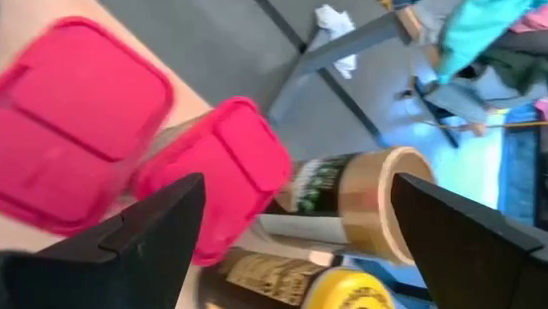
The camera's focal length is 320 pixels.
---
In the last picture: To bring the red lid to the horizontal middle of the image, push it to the right.
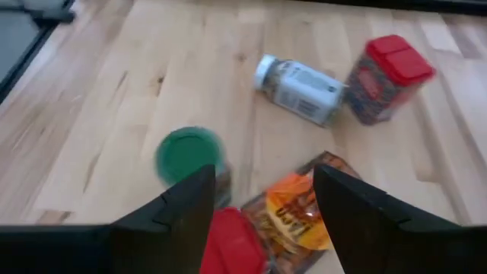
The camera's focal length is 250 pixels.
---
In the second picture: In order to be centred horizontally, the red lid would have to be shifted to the left.
